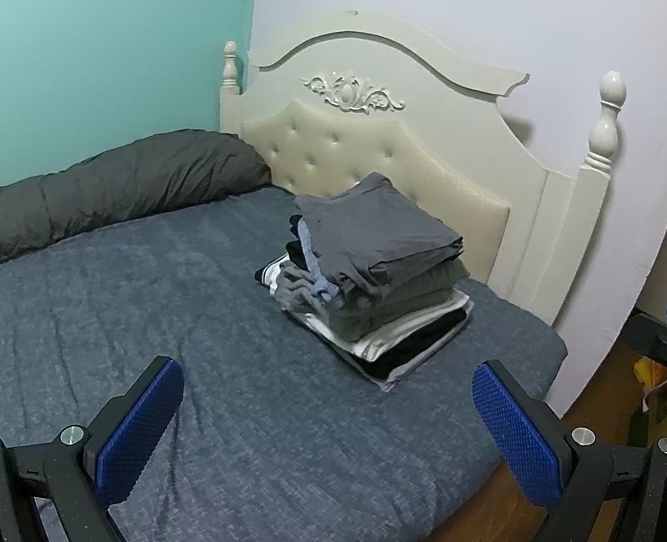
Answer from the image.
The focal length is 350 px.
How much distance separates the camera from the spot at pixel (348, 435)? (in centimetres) about 46.0cm
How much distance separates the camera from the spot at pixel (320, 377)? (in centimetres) about 56.1cm
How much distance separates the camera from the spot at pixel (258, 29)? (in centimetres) about 118.0cm
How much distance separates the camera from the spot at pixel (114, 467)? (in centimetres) about 6.5cm
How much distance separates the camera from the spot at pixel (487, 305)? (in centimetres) about 70.3cm
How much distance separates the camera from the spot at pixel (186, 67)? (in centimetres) about 113.8cm
